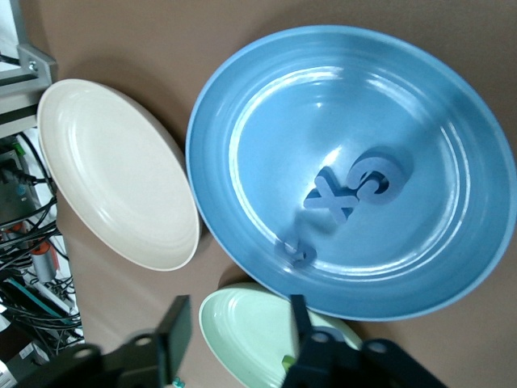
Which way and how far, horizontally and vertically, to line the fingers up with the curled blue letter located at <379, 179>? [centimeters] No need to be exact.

right by 8 and up by 7

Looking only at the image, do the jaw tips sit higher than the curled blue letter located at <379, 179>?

no

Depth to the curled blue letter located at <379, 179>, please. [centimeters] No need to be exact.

18

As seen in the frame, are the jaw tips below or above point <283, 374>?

above

